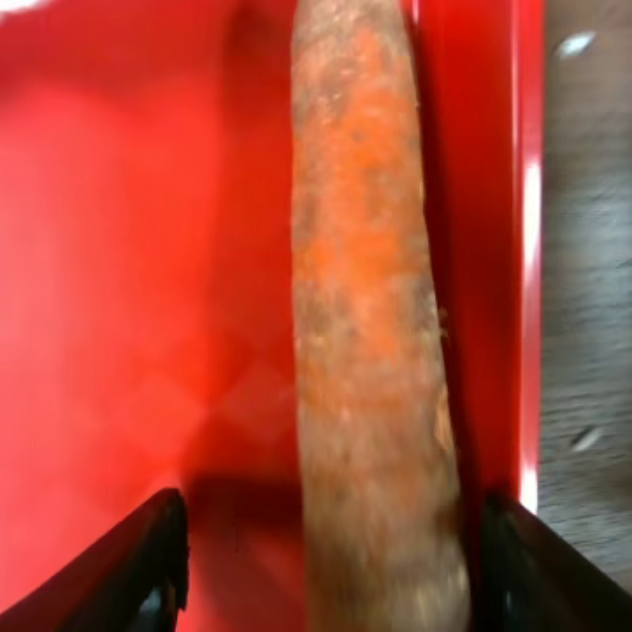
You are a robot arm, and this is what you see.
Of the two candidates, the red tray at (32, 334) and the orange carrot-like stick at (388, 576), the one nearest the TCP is the orange carrot-like stick.
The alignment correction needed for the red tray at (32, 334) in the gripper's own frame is 5.0 cm to the left and 2.8 cm up.
